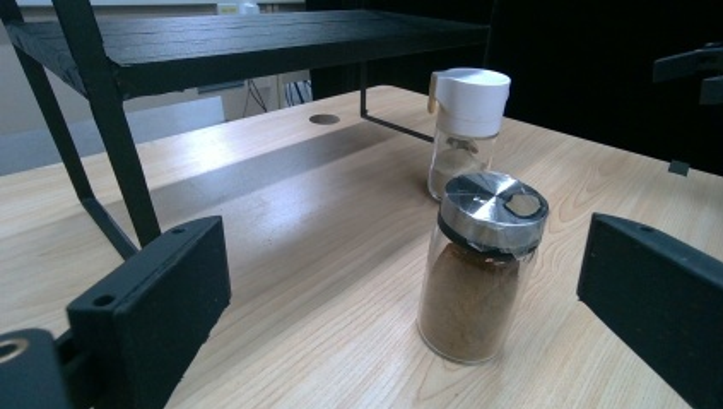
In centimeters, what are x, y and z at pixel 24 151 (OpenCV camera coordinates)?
(-122.0, -19.2, 132.8)

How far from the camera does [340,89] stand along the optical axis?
1.41 meters

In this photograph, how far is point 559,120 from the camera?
0.92m

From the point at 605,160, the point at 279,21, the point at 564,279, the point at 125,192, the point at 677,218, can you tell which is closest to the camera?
the point at 125,192

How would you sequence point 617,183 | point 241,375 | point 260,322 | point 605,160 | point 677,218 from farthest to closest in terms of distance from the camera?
point 605,160 → point 617,183 → point 677,218 → point 260,322 → point 241,375

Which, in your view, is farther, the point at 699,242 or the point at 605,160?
the point at 605,160

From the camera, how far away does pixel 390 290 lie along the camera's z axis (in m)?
0.35

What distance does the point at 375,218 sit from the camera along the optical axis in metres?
0.45

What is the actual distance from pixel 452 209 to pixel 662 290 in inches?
6.20

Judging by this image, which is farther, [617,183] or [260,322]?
[617,183]

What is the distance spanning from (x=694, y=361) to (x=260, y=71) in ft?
0.90

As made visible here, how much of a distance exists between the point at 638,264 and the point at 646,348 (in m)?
0.02

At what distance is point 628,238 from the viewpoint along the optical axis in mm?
81

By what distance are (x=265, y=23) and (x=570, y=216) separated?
441 mm

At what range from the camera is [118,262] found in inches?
14.05

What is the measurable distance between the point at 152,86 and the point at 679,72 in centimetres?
65.0

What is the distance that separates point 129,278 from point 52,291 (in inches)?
13.70

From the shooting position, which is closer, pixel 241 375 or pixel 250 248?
pixel 241 375

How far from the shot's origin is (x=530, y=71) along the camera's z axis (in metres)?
0.93

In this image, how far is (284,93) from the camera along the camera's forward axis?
1.85 m

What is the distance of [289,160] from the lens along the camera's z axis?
58.7cm

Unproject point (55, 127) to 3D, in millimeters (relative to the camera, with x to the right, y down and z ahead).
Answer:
(-330, -83, 395)

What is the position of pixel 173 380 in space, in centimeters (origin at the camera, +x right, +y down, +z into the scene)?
(-3.6, 3.4, 7.0)
